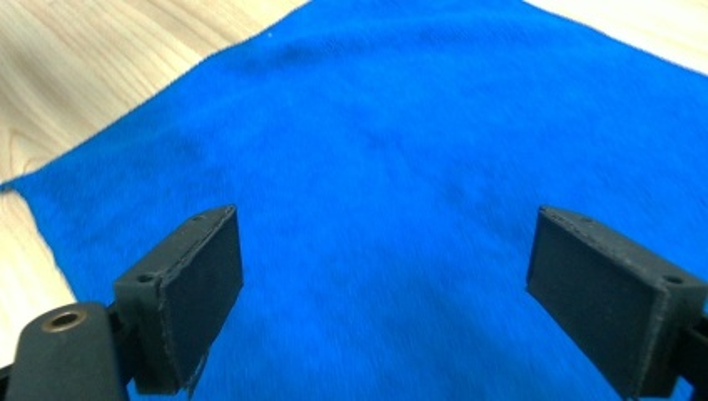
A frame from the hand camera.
Would pixel (116,92) be farther from the viewpoint than pixel (416,189)?
Yes.
Compute the depth of pixel (381,219) in camera coordinates.
About 16.2 cm from the camera.
Which object has the greater depth, pixel (625,189) or pixel (570,254)?
Looks like pixel (625,189).
Let me know the depth of pixel (632,154).
Maybe 17.0 cm.
In this picture, how far from the camera is pixel (157,162)?
Its depth is about 18.9 cm.
